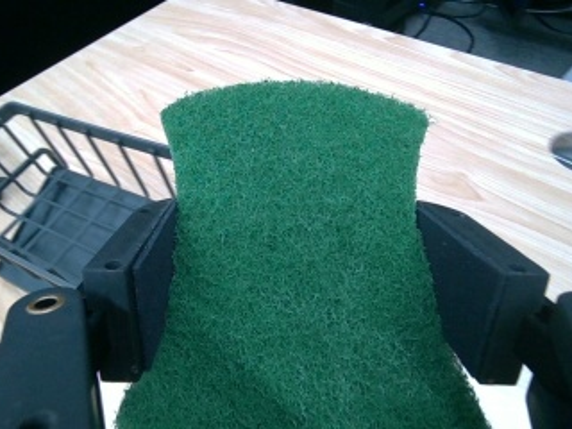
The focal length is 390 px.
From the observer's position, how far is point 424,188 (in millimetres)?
309

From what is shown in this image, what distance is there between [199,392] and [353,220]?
48 millimetres

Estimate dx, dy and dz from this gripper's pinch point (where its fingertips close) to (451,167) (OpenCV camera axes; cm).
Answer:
(13.0, -4.5, 20.7)

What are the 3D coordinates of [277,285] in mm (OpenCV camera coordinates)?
(-2, 15, 83)

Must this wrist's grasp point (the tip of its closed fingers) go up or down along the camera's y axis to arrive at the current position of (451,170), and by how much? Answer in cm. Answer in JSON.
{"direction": "up", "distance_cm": 4.2}

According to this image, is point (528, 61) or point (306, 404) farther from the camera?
point (528, 61)

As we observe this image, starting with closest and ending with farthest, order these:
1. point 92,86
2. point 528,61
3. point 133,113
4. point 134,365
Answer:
point 134,365 < point 133,113 < point 92,86 < point 528,61

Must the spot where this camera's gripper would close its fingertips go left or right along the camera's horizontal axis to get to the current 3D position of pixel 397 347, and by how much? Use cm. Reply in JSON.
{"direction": "right", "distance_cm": 2.1}

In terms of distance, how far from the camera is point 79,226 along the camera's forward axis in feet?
0.876

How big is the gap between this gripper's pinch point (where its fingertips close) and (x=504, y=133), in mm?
299

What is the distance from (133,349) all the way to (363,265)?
4.9cm

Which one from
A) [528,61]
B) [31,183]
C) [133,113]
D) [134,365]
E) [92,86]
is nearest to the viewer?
[134,365]

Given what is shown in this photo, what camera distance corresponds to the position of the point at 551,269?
261 mm

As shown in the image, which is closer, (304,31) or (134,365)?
(134,365)

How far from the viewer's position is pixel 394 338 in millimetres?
82

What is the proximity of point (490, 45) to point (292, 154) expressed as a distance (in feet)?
5.774

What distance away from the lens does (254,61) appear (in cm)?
44.1

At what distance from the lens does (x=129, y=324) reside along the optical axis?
68 millimetres

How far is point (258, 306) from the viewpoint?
82 millimetres

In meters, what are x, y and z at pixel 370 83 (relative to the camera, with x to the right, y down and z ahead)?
(0.085, -0.133, 0.397)

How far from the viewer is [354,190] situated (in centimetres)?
9.0

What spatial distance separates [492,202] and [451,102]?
0.119 meters

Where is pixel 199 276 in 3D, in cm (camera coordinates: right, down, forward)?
(-1.9, 1.4, 8.5)

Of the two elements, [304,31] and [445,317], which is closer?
[445,317]

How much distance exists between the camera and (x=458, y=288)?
80 mm
